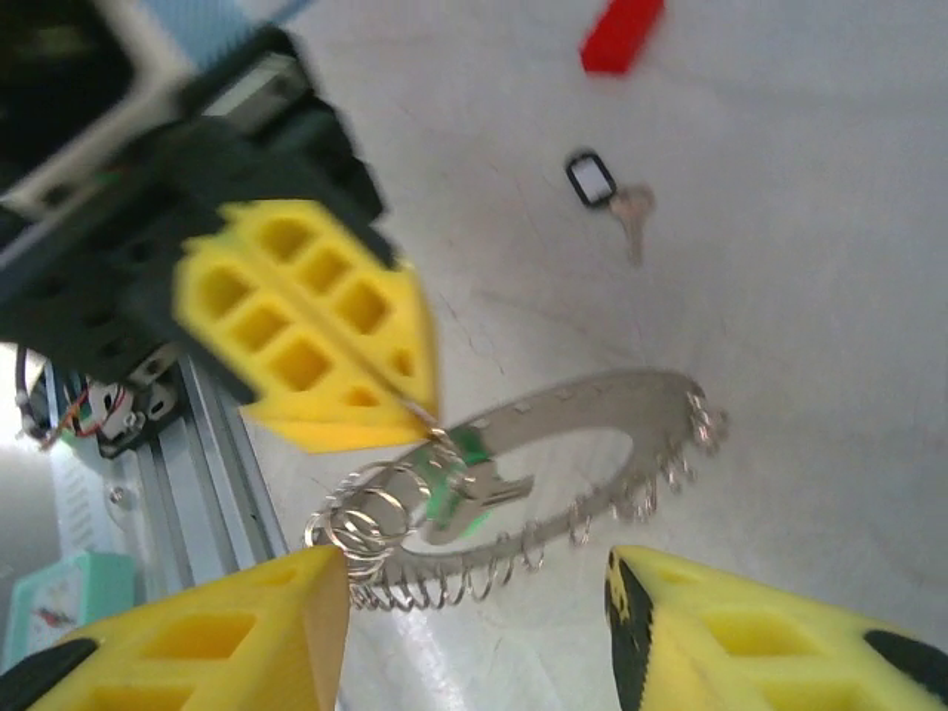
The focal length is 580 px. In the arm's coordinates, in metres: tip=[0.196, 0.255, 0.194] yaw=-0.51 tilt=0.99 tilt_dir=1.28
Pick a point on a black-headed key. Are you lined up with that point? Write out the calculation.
Black-headed key: at (594, 182)
Spot straight below the gripper: (613, 635)
Offset right in the image ≈ 0.020 m, after correcting for the viewing angle (in raw pixels, the point is left of the landing spot)
Offset up in the image ≈ 0.245 m
Image right, in the arm's axes = (cos(yaw), sin(yaw)) = (cos(-0.51), sin(-0.51)) = (0.873, -0.488)
Image up, in the arm's axes = (-sin(yaw), cos(yaw)) = (0.488, 0.873)
Move = offset right × image right + offset up × image up = 0.020 × (0.873, -0.488) + 0.245 × (0.488, 0.873) = (0.137, 0.204) m
Goal = tip + move = (0.196, 0.255) + (0.137, 0.204) = (0.333, 0.459) m
Length of the move = √(0.137² + 0.204²) = 0.246 m
Lined up (within 0.02 m)? 0.246 ≥ 0.02, so no
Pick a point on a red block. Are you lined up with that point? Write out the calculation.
Red block: at (622, 33)
Spot straight below the gripper: (613, 635)
Offset right in the image ≈ 0.053 m
Offset up in the image ≈ 0.348 m
Image right, in the arm's axes = (cos(yaw), sin(yaw)) = (cos(-0.51), sin(-0.51)) = (0.873, -0.488)
Image up, in the arm's axes = (-sin(yaw), cos(yaw)) = (0.488, 0.873)
Move = offset right × image right + offset up × image up = 0.053 × (0.873, -0.488) + 0.348 × (0.488, 0.873) = (0.216, 0.278) m
Goal = tip + move = (0.196, 0.255) + (0.216, 0.278) = (0.412, 0.533) m
Length of the move = √(0.216² + 0.278²) = 0.352 m
Lined up (within 0.02 m)? 0.352 ≥ 0.02, so no
